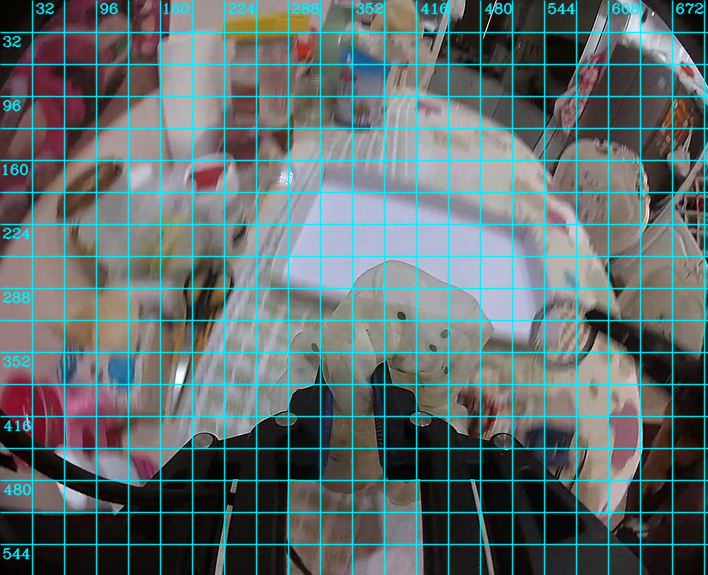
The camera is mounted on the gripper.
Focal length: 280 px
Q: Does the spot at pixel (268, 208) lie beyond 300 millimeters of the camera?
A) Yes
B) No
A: A
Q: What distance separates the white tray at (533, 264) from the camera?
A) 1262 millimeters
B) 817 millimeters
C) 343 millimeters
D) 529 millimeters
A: C
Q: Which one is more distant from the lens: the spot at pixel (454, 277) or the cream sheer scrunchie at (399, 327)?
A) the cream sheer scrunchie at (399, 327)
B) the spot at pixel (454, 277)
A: B
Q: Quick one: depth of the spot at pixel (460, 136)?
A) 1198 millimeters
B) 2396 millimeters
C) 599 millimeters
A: C
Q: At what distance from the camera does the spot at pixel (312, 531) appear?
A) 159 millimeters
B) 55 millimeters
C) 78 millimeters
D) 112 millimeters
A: A
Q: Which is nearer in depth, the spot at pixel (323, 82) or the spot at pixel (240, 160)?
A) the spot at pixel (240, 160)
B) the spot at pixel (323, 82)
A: A
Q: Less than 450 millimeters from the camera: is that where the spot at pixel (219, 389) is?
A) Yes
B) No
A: A
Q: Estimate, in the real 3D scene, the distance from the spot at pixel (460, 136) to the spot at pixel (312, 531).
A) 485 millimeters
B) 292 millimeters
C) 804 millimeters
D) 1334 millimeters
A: C
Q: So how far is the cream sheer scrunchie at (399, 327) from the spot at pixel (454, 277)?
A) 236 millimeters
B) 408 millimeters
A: A
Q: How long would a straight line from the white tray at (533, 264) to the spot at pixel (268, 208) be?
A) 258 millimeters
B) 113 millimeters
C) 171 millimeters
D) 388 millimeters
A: D
